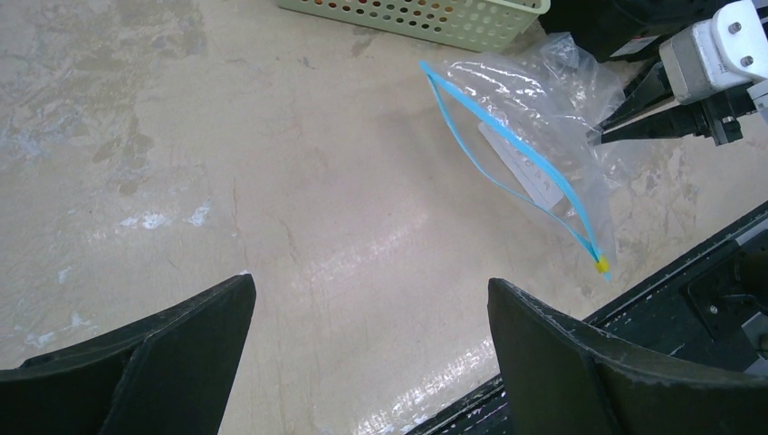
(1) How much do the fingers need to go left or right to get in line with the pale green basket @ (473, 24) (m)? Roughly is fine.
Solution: right: 0.10 m
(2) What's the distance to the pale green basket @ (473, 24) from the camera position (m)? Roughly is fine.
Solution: 0.43 m
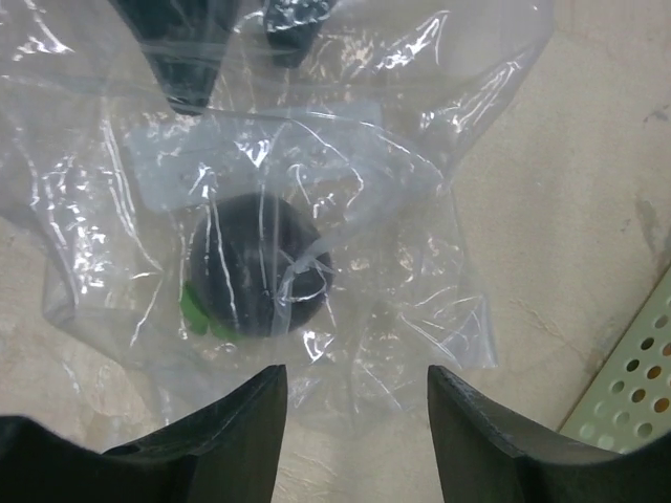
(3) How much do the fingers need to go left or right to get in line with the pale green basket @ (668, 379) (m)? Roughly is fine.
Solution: right: 0.16 m
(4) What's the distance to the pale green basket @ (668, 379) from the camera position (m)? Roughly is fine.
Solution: 0.23 m
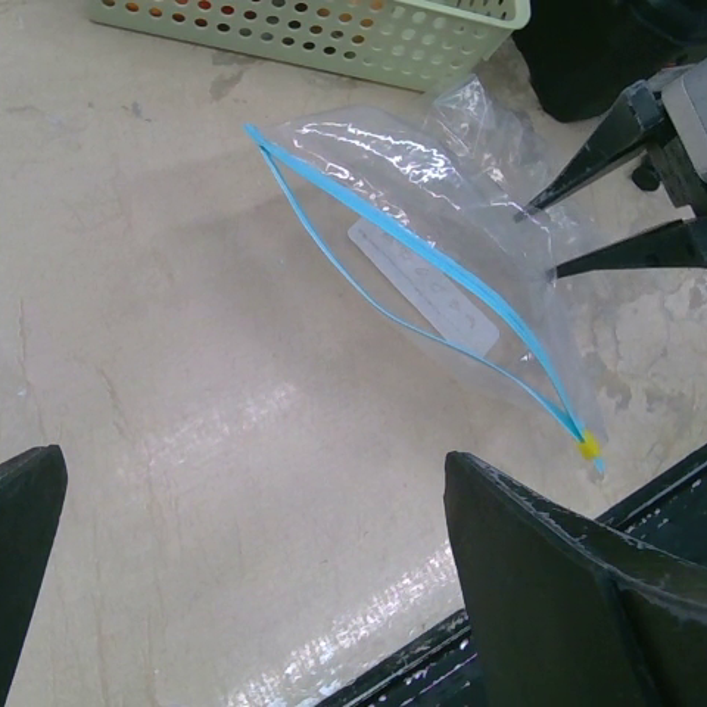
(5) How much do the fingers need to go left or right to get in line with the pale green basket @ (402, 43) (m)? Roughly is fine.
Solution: right: 0.09 m
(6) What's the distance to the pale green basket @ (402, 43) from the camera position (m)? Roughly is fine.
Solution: 0.43 m
